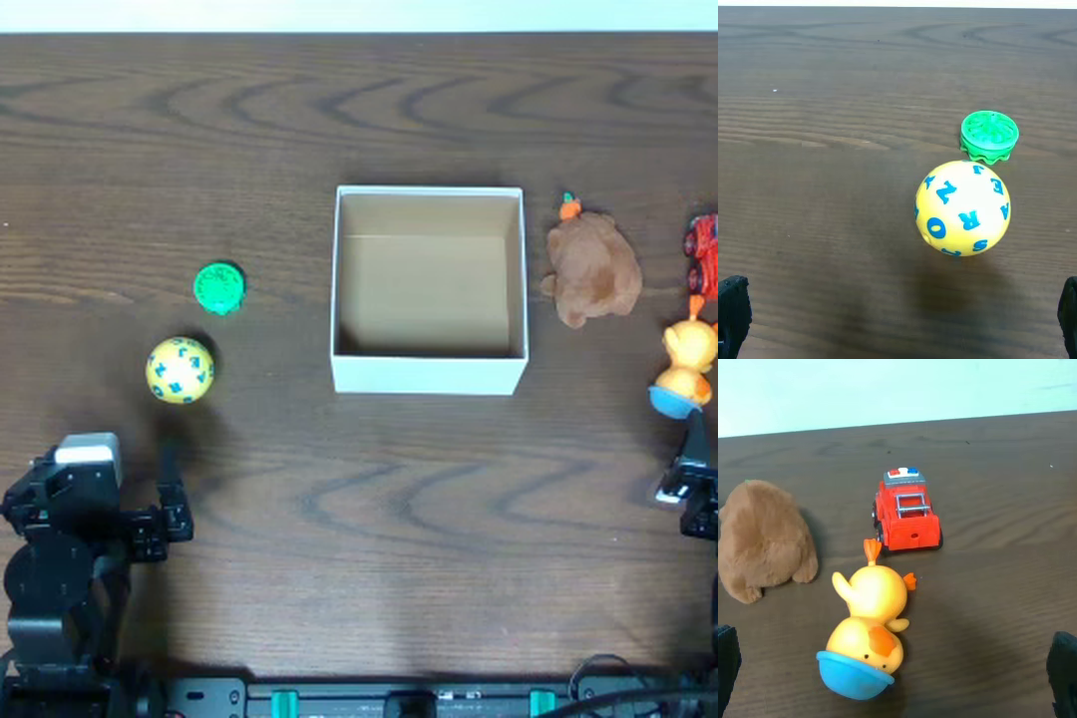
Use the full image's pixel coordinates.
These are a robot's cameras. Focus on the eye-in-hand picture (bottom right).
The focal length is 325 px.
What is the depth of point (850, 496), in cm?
42.2
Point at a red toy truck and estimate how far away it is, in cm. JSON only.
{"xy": [908, 510], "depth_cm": 30.6}
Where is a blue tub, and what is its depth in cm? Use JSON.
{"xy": [855, 676], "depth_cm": 20.2}
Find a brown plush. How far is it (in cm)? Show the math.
Position in the image: (764, 554)
Endpoints: (739, 484), (776, 585)
Span in pixels = √((776 - 739)² + (585 - 484)²) = 108 px
Physical span ≈ 9.6 cm
Depth = focal length · physical span / span in pixels = 325 · 9.6 / 108 = 28.9 cm
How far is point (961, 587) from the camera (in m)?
0.306
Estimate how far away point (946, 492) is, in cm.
42.5
